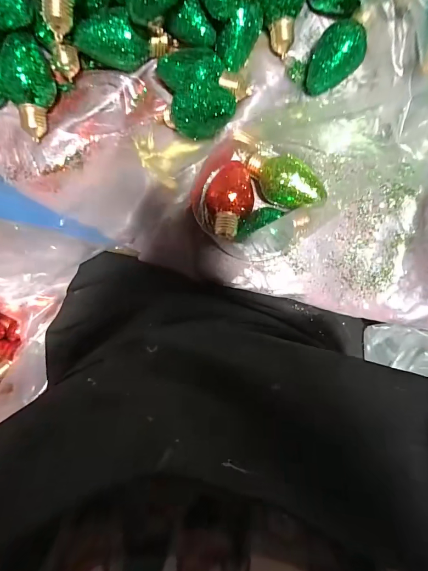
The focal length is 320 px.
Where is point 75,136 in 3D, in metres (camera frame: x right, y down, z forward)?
(-0.159, -0.171, 0.364)

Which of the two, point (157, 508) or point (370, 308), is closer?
point (157, 508)

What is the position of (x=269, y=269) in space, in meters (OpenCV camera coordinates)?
(0.067, -0.019, 0.383)

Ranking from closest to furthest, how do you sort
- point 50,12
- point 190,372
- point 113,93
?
point 190,372 < point 50,12 < point 113,93

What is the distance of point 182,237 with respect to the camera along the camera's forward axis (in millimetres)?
350

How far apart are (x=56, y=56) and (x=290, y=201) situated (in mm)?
286

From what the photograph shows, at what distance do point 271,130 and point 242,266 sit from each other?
163 millimetres

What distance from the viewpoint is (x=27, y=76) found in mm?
322

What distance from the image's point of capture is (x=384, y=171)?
388 millimetres

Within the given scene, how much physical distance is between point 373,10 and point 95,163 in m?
0.34

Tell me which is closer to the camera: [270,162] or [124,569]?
[124,569]

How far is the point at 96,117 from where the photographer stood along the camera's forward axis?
1.194ft

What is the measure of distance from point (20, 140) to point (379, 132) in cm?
41.7

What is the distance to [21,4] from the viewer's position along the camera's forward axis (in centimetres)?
30.2

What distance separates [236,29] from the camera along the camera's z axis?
32.9cm

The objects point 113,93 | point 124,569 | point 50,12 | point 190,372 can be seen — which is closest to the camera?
point 124,569

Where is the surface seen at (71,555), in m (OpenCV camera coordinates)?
(-0.056, 0.106, 0.125)

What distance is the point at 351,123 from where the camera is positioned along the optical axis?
37.8 centimetres

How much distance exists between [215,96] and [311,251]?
0.20 meters

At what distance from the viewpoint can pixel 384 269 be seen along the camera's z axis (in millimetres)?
393

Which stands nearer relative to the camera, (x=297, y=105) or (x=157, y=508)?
(x=157, y=508)

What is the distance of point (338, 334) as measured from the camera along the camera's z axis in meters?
0.39

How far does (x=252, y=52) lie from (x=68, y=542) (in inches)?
17.83
